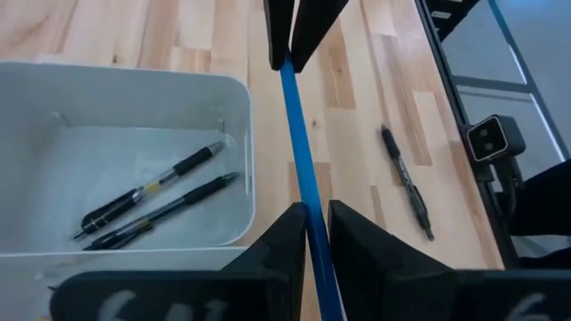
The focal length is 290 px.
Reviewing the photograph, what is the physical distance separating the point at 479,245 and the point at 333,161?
0.184 m

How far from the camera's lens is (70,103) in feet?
0.822

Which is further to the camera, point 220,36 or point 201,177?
point 220,36

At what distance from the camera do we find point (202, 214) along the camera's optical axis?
26.6 cm

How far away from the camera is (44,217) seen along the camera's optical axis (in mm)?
238

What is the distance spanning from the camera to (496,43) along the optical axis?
1.950m

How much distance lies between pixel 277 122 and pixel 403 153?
0.155 m

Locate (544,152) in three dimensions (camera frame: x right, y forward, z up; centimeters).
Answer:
(142.6, 159.2, 6.4)

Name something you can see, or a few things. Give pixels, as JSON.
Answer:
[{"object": "blue pencil", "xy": [299, 169]}]

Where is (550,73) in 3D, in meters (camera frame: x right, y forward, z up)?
(1.748, 1.913, 0.601)

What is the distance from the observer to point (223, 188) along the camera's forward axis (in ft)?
0.918

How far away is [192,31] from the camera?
0.359 metres

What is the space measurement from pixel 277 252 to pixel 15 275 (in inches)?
8.73

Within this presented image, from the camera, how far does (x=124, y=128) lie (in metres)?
0.285

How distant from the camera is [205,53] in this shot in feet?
1.146

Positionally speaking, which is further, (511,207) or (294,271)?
(511,207)

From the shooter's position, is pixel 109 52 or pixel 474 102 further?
pixel 474 102

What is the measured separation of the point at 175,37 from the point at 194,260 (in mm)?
278
